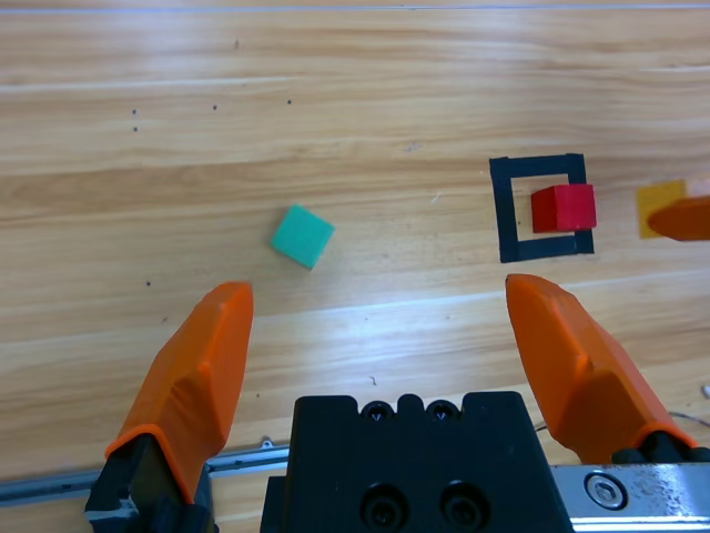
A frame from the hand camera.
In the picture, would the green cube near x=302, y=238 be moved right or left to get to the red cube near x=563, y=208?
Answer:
right
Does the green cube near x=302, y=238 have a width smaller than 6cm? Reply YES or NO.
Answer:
YES
